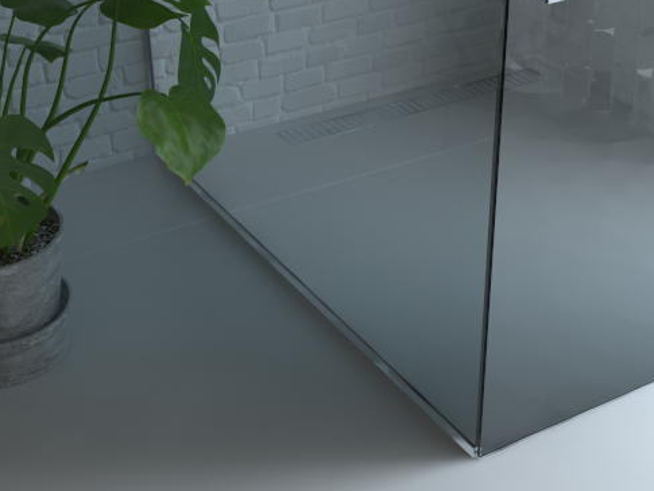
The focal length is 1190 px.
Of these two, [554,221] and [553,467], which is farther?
[553,467]

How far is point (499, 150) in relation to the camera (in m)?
1.79

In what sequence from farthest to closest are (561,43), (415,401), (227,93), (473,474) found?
(227,93)
(415,401)
(473,474)
(561,43)

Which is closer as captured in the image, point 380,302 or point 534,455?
point 534,455

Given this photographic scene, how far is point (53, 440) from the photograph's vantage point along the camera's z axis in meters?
2.16

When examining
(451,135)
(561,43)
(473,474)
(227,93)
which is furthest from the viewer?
(227,93)

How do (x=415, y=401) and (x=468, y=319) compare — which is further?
(x=415, y=401)

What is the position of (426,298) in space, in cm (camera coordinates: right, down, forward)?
(17, 9, 210)

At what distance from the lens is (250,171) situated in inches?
104

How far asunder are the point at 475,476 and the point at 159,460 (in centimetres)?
55

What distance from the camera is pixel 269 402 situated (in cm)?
224

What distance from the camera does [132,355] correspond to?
93.5 inches

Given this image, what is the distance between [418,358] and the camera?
7.18 feet

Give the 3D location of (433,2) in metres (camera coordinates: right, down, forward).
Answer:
(0.16, -0.37, 1.82)

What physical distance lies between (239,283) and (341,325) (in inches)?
11.3

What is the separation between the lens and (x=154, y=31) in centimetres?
291

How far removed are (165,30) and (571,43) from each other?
133cm

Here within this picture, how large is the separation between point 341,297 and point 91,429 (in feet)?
1.85

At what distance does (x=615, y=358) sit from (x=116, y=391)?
3.05 ft

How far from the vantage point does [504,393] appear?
81.0 inches

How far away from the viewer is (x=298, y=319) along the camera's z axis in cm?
248

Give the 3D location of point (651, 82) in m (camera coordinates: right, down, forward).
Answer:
(0.51, -0.26, 1.90)

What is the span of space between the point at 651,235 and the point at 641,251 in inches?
1.3
